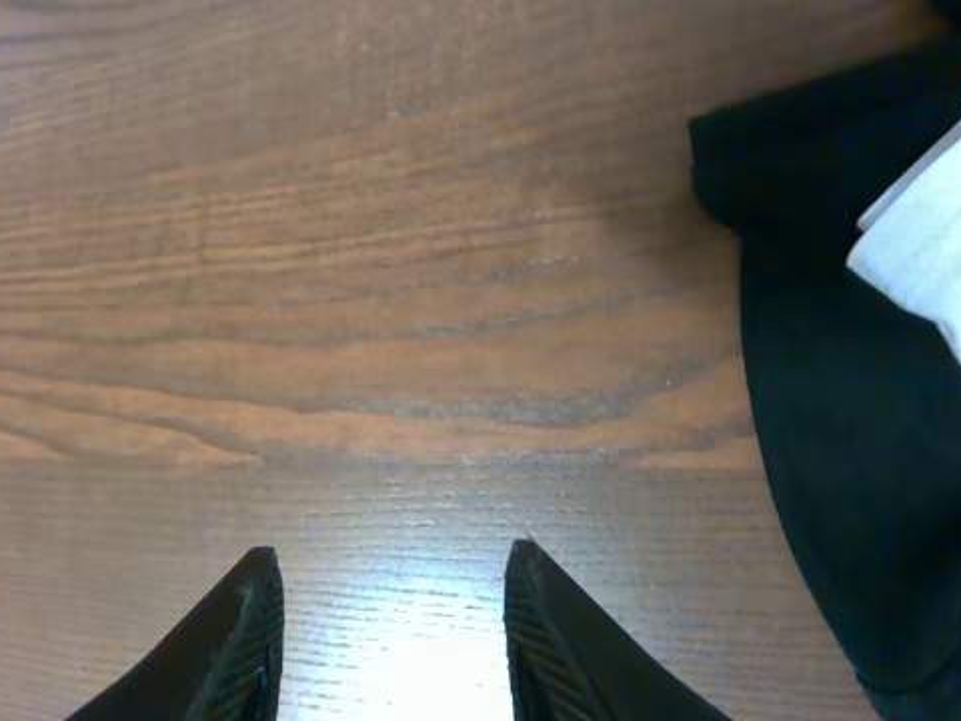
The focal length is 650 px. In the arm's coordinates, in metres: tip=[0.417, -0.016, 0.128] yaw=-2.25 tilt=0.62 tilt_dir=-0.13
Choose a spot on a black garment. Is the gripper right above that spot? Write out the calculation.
Black garment: at (899, 463)
Spot straight below the gripper: (530, 495)
Error right in the image ≈ 0.105 m
Error up in the image ≈ 0.014 m
Image right, in the arm's axes = (cos(yaw), sin(yaw)) = (cos(-2.25), sin(-2.25)) = (-0.628, -0.778)
Image up, in the arm's axes = (-sin(yaw), cos(yaw)) = (0.778, -0.628)
Move = error right × image right + error up × image up = 0.105 × (-0.628, -0.778) + 0.014 × (0.778, -0.628) = (-0.055, -0.090) m
Goal = tip + move = (0.417, -0.016) + (-0.055, -0.090) = (0.362, -0.106) m
Distance to move = √((-0.055)² + (-0.090)²) = 0.105 m
Lined up (within 0.02 m)? 0.105 ≥ 0.02, so no
